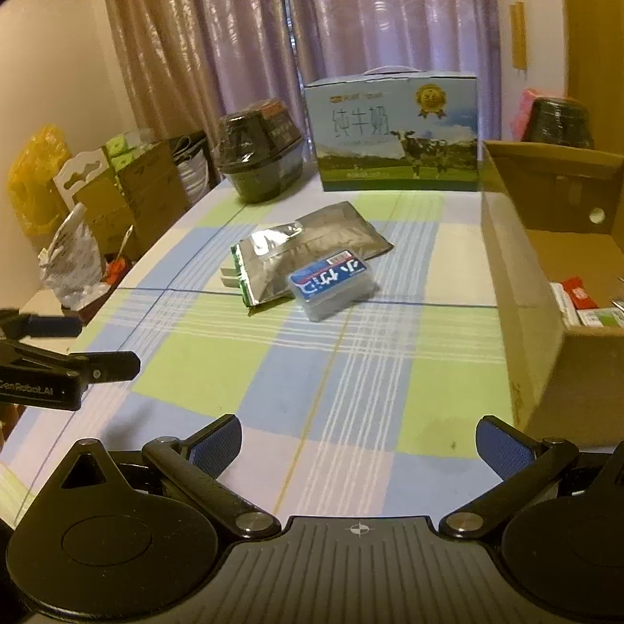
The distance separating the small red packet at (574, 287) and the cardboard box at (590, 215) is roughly 7.1 in.
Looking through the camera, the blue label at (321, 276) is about 15.1 in away.
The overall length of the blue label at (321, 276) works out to 2.9 in.
